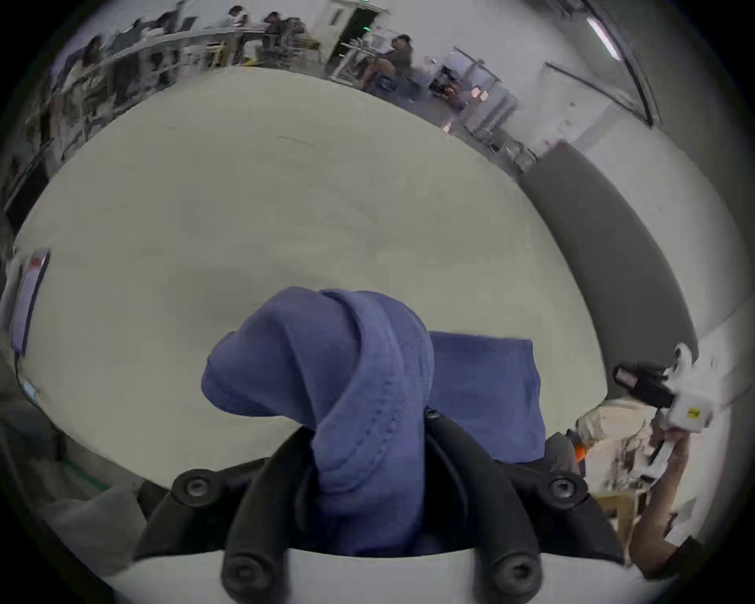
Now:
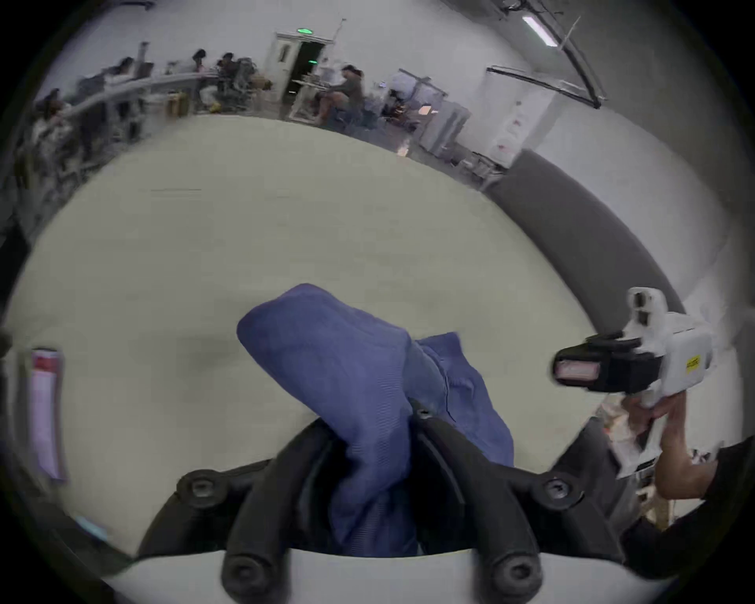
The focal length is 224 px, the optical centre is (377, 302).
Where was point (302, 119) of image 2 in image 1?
[344, 81]
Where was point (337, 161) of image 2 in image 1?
[338, 111]
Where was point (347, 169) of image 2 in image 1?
[344, 118]
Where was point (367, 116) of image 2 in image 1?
[413, 88]
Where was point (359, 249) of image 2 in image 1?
[307, 178]
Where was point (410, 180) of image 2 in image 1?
[417, 139]
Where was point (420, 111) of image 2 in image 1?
[471, 93]
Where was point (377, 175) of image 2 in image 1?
[377, 128]
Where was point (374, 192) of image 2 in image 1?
[361, 139]
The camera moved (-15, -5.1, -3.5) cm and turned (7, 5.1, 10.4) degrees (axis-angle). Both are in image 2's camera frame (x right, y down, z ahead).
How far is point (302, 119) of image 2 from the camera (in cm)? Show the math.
In image 1: (344, 81)
Lens distortion: too large to triangulate
Depth by eye ~ 295.6 cm
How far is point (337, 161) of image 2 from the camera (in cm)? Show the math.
In image 1: (338, 111)
Lens distortion: too large to triangulate
Depth by eye ~ 64.0 cm
